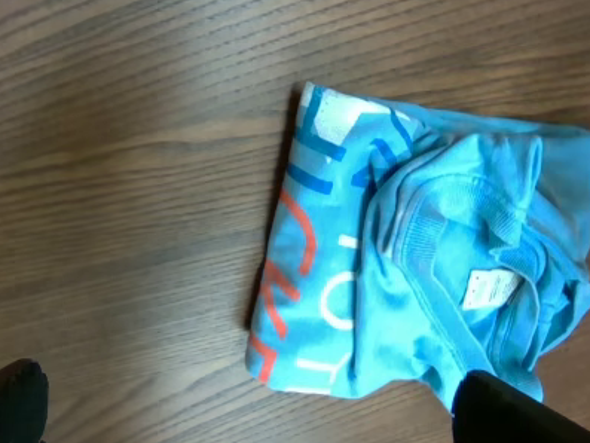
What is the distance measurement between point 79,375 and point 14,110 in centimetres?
17.8

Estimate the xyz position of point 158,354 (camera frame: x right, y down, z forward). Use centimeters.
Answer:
(-9.5, 9.2, 32.7)

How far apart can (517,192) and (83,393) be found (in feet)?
1.02

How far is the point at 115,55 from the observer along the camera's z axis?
262 millimetres

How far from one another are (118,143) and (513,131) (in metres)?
0.25

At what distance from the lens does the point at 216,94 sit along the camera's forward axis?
0.927 feet

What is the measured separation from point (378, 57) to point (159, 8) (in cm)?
13.3

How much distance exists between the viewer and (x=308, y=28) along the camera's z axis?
0.931 feet

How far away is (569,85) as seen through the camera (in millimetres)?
338

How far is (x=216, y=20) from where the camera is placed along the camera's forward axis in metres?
0.27

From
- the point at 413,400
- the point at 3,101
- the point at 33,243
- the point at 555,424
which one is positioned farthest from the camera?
the point at 413,400

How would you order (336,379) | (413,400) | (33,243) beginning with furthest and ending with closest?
(413,400) → (336,379) → (33,243)

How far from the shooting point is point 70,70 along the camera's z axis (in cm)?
25.8

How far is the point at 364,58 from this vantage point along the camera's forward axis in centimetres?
29.8

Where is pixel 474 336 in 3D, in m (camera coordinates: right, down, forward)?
(0.119, 0.077, 0.334)

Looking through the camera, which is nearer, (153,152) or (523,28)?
(153,152)

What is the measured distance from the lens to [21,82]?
254 millimetres

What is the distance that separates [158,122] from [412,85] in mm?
160

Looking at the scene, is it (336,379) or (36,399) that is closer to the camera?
(36,399)

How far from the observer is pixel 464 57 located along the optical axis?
313mm

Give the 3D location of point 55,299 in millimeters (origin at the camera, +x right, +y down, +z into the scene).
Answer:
(-153, 50, 297)

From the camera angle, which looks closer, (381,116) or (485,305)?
(381,116)

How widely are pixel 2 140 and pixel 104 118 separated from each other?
5.9 cm
